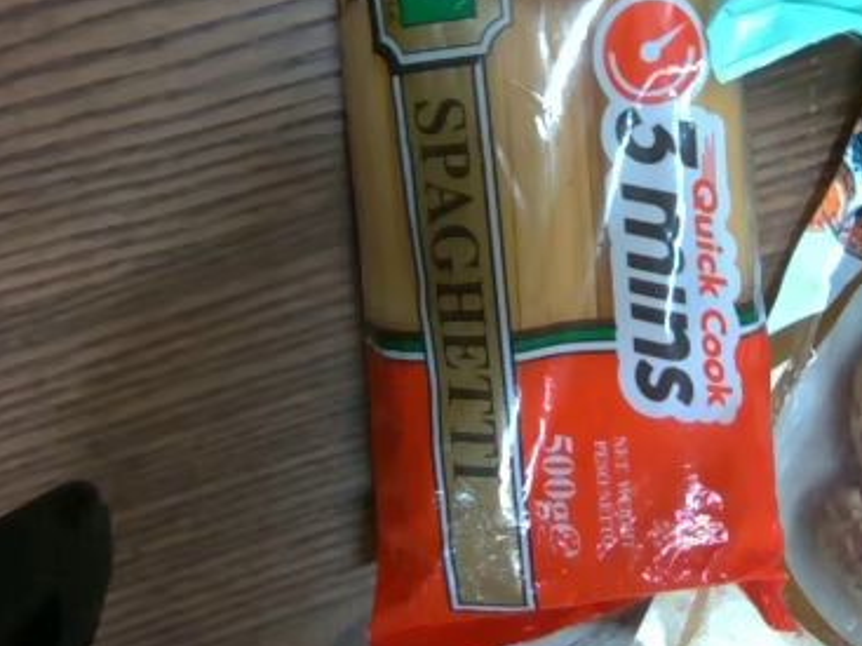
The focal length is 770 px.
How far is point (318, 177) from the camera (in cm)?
16.6
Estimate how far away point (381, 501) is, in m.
0.156
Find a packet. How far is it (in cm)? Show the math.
Location: (564, 318)
Edges: (363, 256), (752, 235)
Span in the image = √((752 − 363)² + (256 − 235)²) = 390 px
Real span ≈ 7.2 cm
Depth = focal length × real span / span in the image = 770 × 7.2 / 390 = 14.2 cm
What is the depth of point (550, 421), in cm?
13.7
